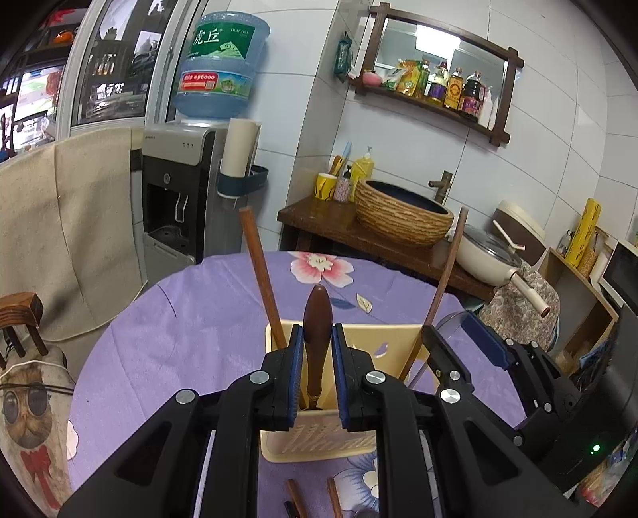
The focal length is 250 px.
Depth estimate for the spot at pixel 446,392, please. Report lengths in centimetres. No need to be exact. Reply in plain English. The spot at pixel 446,392 has a depth from the camera of 7 cm.
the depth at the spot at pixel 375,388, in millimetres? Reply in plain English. The distance between the lens and the spot at pixel 375,388 is 71 mm.
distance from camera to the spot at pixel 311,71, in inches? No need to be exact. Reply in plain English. From the viewpoint of this photo, the spot at pixel 311,71 is 24 in away.
